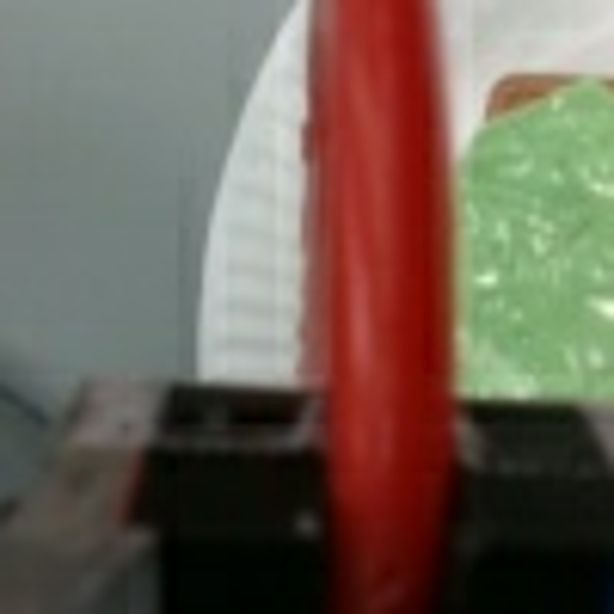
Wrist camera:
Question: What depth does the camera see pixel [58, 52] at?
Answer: 11.4 inches

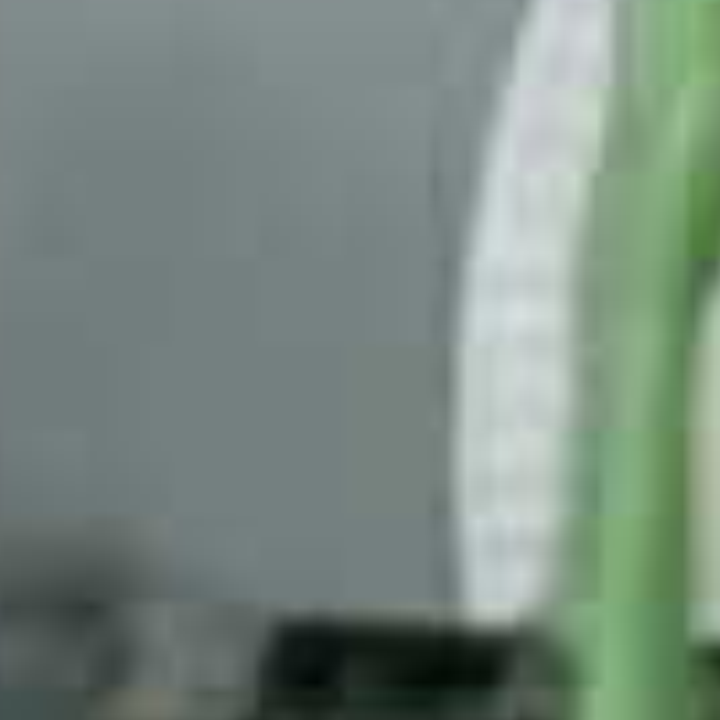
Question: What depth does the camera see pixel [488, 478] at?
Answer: 8.6 inches

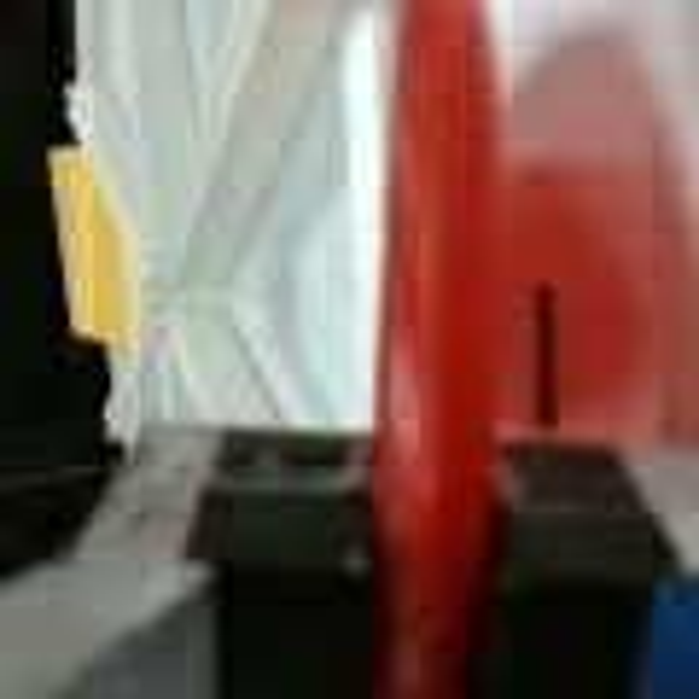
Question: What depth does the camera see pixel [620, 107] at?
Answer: 2.6 inches

